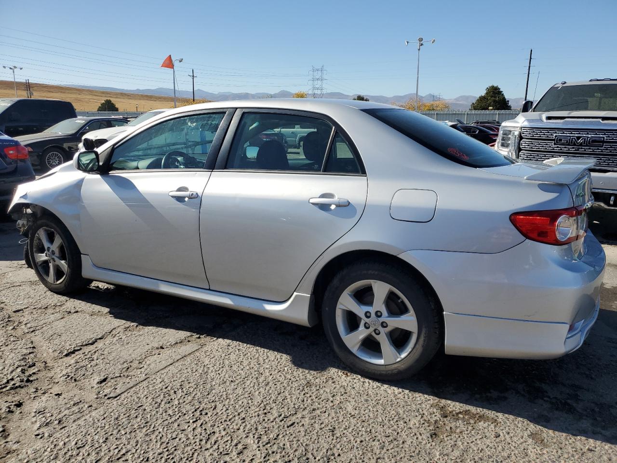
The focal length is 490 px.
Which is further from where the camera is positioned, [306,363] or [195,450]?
[306,363]

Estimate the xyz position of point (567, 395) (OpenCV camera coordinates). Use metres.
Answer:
(1.45, 0.92, 2.77)

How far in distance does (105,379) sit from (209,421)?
2.63ft

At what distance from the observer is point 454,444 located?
2344mm

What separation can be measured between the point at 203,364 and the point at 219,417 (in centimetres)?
58

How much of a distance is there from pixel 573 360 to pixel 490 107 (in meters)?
65.9

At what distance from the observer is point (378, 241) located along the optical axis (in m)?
2.68

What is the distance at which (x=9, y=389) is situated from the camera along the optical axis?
2.79 m

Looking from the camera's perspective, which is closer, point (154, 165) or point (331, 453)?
point (331, 453)

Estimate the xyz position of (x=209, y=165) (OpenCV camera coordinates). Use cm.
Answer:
(-68, -45, 339)

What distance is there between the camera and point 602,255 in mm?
2885

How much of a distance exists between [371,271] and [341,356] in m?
0.59

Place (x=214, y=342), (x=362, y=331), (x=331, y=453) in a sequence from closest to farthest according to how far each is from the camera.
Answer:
(x=331, y=453), (x=362, y=331), (x=214, y=342)

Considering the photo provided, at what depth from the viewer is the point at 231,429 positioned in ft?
8.02

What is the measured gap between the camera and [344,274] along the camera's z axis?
9.39 ft

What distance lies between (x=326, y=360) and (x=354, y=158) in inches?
50.9

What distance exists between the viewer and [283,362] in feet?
10.3

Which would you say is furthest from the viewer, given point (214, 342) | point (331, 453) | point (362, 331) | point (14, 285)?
point (14, 285)

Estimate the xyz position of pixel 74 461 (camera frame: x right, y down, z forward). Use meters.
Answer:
(-1.04, 1.02, 2.20)

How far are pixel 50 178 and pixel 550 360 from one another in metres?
4.07

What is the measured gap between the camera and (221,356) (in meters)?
3.20

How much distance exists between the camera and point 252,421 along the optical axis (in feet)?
8.24

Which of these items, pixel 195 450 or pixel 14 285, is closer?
pixel 195 450
